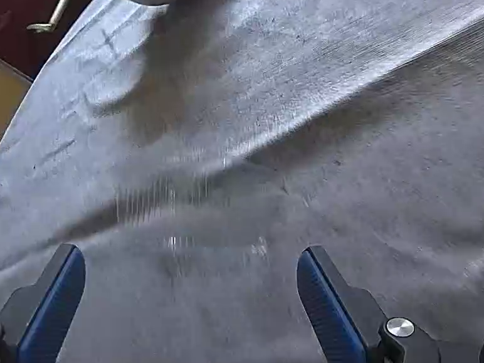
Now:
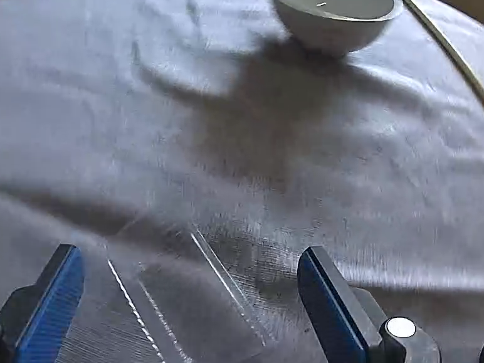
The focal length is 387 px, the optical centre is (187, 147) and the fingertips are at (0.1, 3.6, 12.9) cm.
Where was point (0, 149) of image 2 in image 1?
[39, 220]
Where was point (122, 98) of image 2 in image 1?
[87, 136]
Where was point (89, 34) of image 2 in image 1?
[60, 108]
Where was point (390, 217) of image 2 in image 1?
[274, 77]
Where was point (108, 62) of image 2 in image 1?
[74, 118]
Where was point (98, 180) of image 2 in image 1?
[88, 197]
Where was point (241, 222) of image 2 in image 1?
[168, 163]
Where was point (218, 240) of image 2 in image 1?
[160, 187]
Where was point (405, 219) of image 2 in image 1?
[287, 70]
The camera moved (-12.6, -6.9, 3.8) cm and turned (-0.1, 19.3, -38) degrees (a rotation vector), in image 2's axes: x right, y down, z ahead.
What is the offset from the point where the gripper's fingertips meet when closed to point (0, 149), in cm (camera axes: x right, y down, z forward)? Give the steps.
In image 1: (39, 220)
Lens distortion: large, but it mostly cancels out here
Corrected for the turn = (39, 220) rotated by (0.1, -19.3, 38) degrees = (-149, 56)
Disparity in x = -149 - 0 = -149 px
Pixels from centre = -149 - 187 = -336 px
Depth = (focal length * move right - pixels from centre * move ahead) / disparity = (387 * (-12.6) - (-336) * 3.8) / (-149) = (-4876.2 - (-1276.8)) / (-149) = -3599.4 / (-149) = 24.2 cm
Right of the camera ~ -12.7 cm
Down from the camera ~ 0.1 cm
From the fingertips = (right, down, depth) - fingertips = (-12.7, 0.1, 24.2) - (0.1, 3.6, 12.9) = (-12.8, -3.5, 11.3) cm
Is that point where the fingertips would close? no
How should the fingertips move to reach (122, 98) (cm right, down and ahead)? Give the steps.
In image 1: (87, 136)
Lens distortion: small
Corrected for the turn = (87, 136) rotated by (0.1, -19.3, 38) degrees = (-26, 19)
Disparity in x = -26 - 122 = -148 px
Pixels from centre = -26 - 187 = -213 px
Depth = (focal length * move right - pixels from centre * move ahead) / disparity = (387 * (-12.6) - (-213) * 3.8) / (-148) = (-4876.2 - (-809.4)) / (-148) = -4066.8 / (-148) = 27.5 cm
Right of the camera = (x - centre x) * depth / focal length = (122 - 187) * 27.5 / 387 = -4.6 cm
Down from the camera = (y - centre y) * depth / focal length = (98 - 147) * 27.5 / 387 = -3.5 cm
From the fingertips = (right, down, depth) - fingertips = (-4.6, -3.5, 27.5) - (0.1, 3.6, 12.9) = (-4.7, -7.1, 14.6) cm
Is that point where the fingertips would close? no
